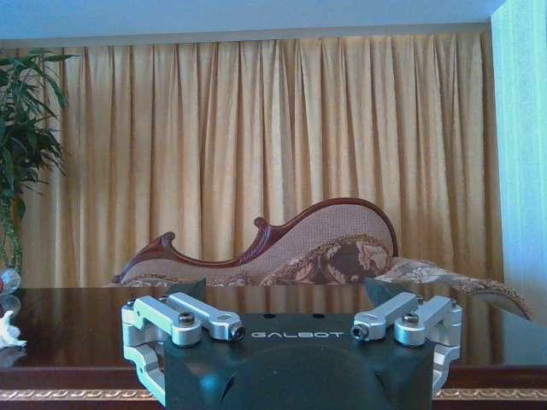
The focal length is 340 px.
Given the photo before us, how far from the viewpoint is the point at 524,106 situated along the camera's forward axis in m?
1.886

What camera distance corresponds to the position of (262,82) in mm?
2585

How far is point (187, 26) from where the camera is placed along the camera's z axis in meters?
2.264

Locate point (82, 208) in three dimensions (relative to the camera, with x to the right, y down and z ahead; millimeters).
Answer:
(-1450, 13, 2571)

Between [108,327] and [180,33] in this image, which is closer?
[108,327]

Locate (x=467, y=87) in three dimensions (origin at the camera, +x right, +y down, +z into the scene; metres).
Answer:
(1.533, -0.933, 2.580)

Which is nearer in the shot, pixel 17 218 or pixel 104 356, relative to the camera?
pixel 104 356

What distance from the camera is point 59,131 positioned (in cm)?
259.9

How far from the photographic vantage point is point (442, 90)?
2.575m

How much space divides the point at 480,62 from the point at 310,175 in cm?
157.5

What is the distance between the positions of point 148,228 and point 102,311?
2.021 metres

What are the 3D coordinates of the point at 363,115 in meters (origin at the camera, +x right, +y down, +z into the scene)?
(0.726, -0.710, 2.587)

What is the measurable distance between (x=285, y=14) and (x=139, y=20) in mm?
952

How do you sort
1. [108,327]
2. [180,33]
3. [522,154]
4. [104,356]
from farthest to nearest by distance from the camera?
[180,33] > [522,154] > [108,327] > [104,356]

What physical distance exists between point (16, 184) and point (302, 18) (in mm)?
2085

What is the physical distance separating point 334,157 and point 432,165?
0.756 metres

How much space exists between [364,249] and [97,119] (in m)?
2.236

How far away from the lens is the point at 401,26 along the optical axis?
244.3 cm

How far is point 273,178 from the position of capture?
8.340ft

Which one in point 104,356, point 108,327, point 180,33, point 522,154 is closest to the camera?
point 104,356

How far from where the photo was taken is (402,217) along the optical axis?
2533 mm

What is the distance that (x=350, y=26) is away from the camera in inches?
96.50

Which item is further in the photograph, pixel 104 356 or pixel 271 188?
pixel 271 188
